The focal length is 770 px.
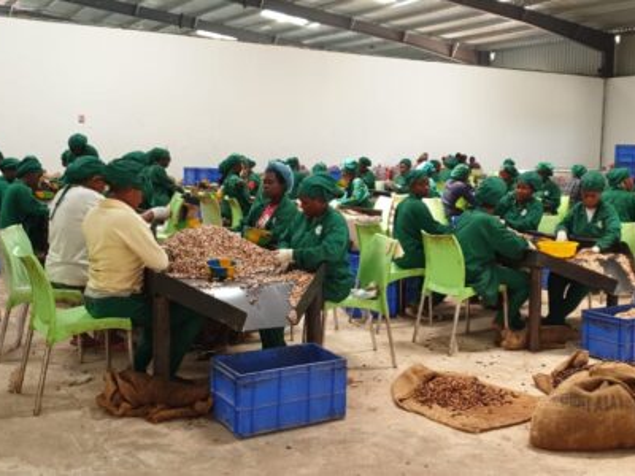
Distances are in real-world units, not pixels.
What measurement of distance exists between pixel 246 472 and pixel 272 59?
10.4 metres

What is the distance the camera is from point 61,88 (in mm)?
11301

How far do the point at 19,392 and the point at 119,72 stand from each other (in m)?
8.29

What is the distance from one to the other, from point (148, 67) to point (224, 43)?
129 cm

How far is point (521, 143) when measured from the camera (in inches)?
599

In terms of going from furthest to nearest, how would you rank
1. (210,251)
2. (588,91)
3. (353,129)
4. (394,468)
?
(588,91) > (353,129) > (210,251) > (394,468)

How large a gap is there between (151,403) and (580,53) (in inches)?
604

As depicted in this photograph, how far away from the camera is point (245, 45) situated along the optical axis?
1249 cm

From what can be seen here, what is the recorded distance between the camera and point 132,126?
11.8 meters

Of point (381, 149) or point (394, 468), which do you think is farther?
point (381, 149)

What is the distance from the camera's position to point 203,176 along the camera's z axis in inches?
474

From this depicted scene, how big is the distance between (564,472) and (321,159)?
34.5 ft

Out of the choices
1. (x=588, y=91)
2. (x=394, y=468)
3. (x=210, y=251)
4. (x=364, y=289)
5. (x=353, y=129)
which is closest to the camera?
(x=394, y=468)

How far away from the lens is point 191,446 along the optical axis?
3406mm

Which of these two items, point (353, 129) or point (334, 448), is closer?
point (334, 448)

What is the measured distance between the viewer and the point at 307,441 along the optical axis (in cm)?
342

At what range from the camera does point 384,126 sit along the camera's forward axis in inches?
539

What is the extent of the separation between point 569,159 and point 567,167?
0.83ft

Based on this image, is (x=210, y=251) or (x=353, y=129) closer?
(x=210, y=251)

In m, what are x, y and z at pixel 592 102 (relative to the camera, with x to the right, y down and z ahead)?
(5.93, -2.93, 16.07)

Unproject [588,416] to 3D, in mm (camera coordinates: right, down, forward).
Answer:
(1164, 770, 3210)

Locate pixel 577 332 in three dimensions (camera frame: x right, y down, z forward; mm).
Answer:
(1861, 679, 5360)

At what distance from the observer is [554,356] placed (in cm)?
491
